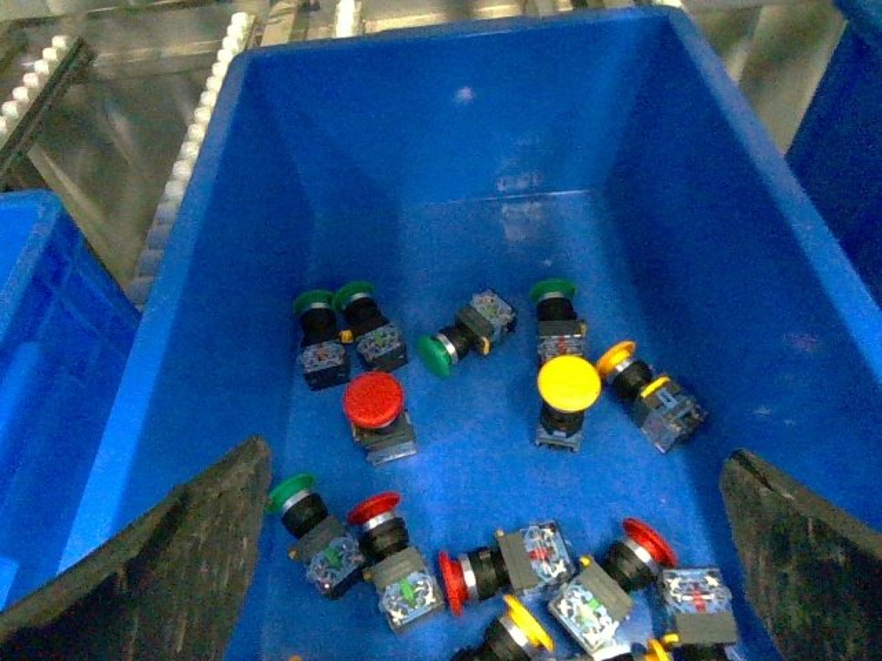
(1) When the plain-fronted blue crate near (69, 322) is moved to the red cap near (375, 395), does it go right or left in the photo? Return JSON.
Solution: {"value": "right"}
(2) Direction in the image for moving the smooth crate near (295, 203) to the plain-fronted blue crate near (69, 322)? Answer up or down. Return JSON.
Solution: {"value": "down"}
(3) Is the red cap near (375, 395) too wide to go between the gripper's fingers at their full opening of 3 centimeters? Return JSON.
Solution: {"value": true}
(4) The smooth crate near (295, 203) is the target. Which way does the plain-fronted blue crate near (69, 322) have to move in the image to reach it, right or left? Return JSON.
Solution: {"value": "right"}
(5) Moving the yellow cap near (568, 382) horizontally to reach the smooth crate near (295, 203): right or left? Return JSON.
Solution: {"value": "left"}
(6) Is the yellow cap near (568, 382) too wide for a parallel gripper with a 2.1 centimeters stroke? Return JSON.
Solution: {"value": true}
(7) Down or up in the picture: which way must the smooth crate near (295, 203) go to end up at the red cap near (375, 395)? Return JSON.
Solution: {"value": "down"}
